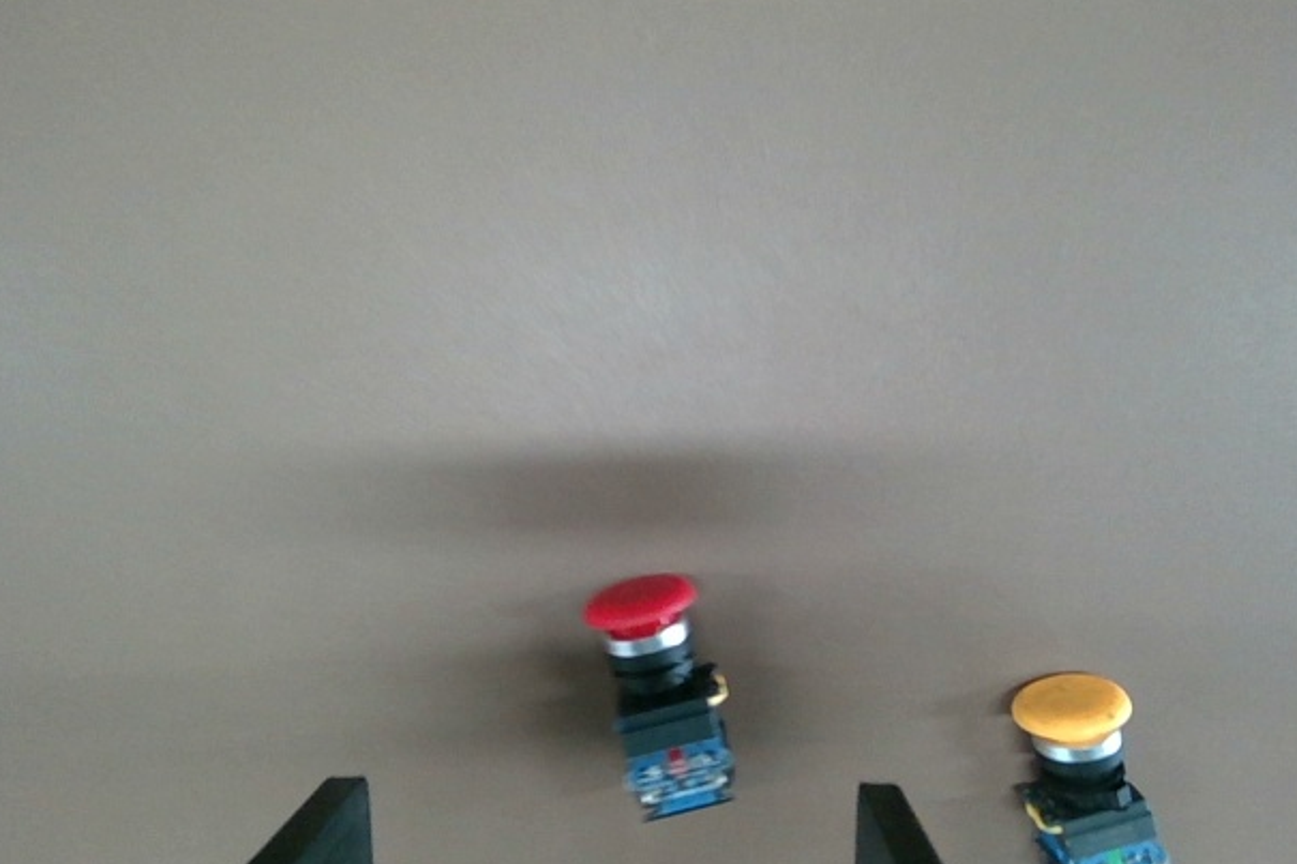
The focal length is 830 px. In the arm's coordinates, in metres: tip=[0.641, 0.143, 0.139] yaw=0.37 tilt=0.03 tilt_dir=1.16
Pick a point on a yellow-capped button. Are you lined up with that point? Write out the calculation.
Yellow-capped button: at (1072, 708)
Where the gripper would land: (633, 649)
Gap right in the image ≈ 0.155 m
Gap up in the image ≈ -0.029 m
Image right, in the arm's axes = (cos(yaw), sin(yaw)) = (cos(0.37), sin(0.37)) = (0.932, 0.362)
Image up, in the arm's axes = (-sin(yaw), cos(yaw)) = (-0.362, 0.932)
Move = gap right × image right + gap up × image up = 0.155 × (0.932, 0.362) + (-0.029) × (-0.362, 0.932) = (0.155, 0.029) m
New position = tip + move = (0.641, 0.143) + (0.155, 0.029) = (0.796, 0.172) m
Distance to move = √(0.155² + 0.029²) = 0.158 m
Lined up (within 0.02 m)? 0.158 ≥ 0.02, so no
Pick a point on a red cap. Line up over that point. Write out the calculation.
Red cap: at (635, 607)
Where the gripper would land: (633, 649)
Gap right in the image ≈ 0.001 m
Gap up in the image ≈ 0.014 m
Image right, in the arm's axes = (cos(yaw), sin(yaw)) = (cos(0.37), sin(0.37)) = (0.932, 0.362)
Image up, in the arm's axes = (-sin(yaw), cos(yaw)) = (-0.362, 0.932)
Move = gap right × image right + gap up × image up = 0.001 × (0.932, 0.362) + 0.014 × (-0.362, 0.932) = (-0.004, 0.013) m
New position = tip + move = (0.641, 0.143) + (-0.004, 0.013) = (0.637, 0.156) m
Distance to move = √((-0.004)² + 0.013²) = 0.014 m
Lined up to begin with (within 0.02 m)? 0.014 < 0.02, so yes
